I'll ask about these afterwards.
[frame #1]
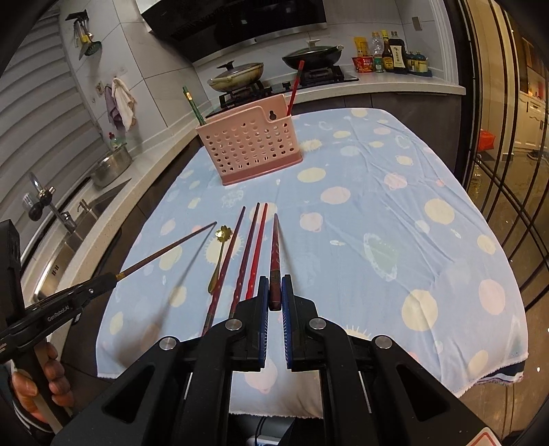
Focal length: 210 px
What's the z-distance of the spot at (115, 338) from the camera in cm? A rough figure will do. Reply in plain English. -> About 25 cm.
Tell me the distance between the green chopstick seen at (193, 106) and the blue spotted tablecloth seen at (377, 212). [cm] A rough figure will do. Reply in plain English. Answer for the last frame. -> Roughly 42 cm.
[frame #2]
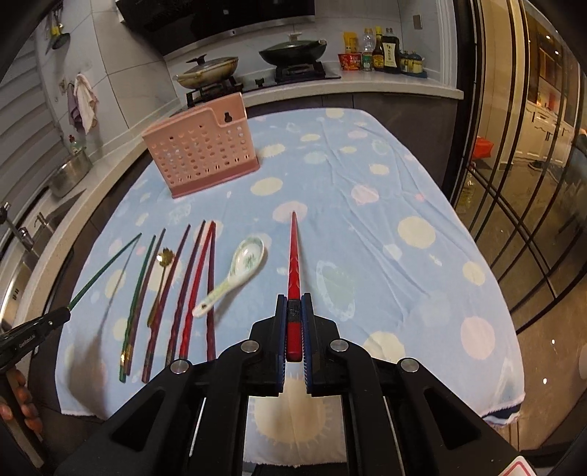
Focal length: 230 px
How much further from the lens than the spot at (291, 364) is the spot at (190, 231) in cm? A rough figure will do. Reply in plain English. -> My estimate is 14 cm.
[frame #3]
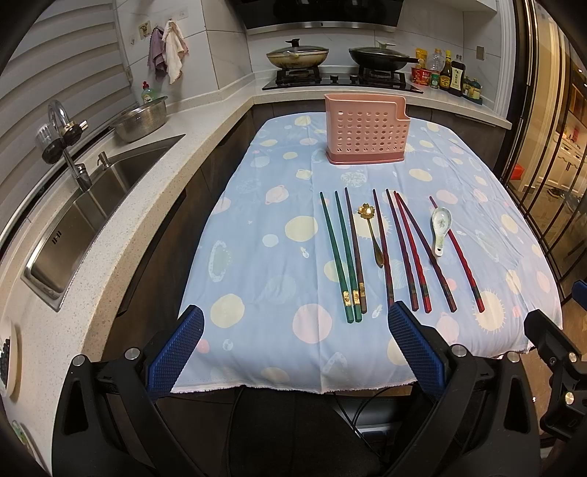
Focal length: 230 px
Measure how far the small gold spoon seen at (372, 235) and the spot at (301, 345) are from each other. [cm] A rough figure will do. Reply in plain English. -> About 19 cm.
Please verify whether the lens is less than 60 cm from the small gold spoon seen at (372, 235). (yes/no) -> Yes
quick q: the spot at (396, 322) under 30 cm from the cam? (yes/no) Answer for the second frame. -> Yes
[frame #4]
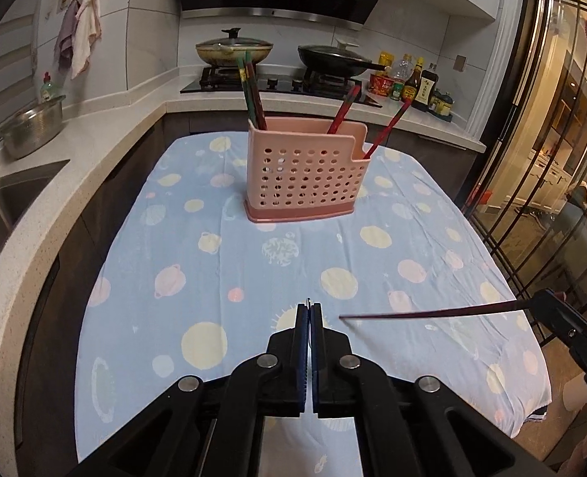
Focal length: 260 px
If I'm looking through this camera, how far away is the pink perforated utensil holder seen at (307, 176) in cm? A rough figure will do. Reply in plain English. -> That's 35 cm.
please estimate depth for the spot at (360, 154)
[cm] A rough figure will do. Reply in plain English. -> 40 cm or so.
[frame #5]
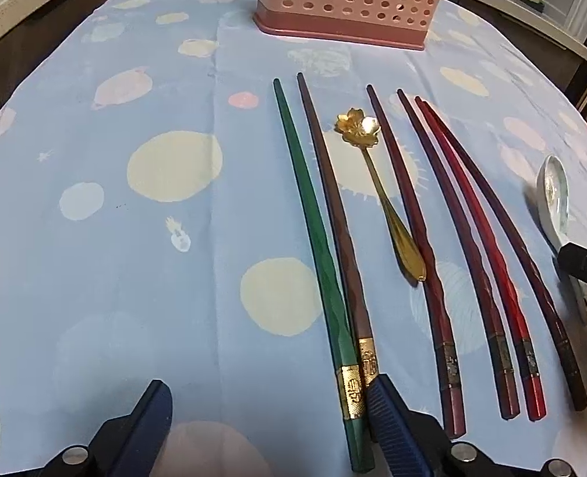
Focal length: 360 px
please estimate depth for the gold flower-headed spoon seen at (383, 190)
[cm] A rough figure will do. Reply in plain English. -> The gold flower-headed spoon seen at (383, 190) sits about 19 cm away.
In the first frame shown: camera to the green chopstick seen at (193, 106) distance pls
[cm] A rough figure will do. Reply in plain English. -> Maybe 38 cm.
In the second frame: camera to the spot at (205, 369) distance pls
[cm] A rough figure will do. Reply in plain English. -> About 6 cm from the camera.
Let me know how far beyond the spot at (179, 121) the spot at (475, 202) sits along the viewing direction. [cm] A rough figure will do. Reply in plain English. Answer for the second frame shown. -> Around 62 cm deeper.
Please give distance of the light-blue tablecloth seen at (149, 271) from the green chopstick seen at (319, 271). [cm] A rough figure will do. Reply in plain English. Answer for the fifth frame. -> Around 7 cm.
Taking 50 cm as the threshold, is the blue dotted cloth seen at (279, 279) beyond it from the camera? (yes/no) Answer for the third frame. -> No
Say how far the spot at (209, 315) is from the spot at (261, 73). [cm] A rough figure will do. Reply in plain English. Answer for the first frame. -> Just about 118 cm.
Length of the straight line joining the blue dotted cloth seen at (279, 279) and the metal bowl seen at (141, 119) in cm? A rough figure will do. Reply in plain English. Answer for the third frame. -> Best guess: 84 cm.
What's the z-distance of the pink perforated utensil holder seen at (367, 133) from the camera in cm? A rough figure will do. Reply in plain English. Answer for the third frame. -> The depth is 41 cm.
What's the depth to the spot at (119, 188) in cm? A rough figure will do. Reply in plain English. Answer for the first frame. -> Estimated at 61 cm.
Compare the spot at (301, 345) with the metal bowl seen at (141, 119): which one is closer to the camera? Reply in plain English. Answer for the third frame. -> Looks like the spot at (301, 345).
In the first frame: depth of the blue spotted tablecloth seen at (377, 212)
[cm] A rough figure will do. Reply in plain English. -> The depth is 28 cm.
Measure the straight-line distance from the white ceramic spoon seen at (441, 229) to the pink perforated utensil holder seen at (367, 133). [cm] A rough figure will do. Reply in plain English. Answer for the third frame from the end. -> 24 cm or so.
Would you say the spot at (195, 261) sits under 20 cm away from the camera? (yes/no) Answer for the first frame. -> No
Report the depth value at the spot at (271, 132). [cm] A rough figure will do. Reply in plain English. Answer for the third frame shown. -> Maybe 62 cm.
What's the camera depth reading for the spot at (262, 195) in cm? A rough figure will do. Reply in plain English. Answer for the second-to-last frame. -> Approximately 37 cm.
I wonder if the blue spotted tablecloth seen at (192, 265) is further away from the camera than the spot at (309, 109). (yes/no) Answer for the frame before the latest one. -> No
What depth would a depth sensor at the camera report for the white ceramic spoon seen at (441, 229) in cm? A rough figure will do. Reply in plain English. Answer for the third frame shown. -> I'd say 32 cm.
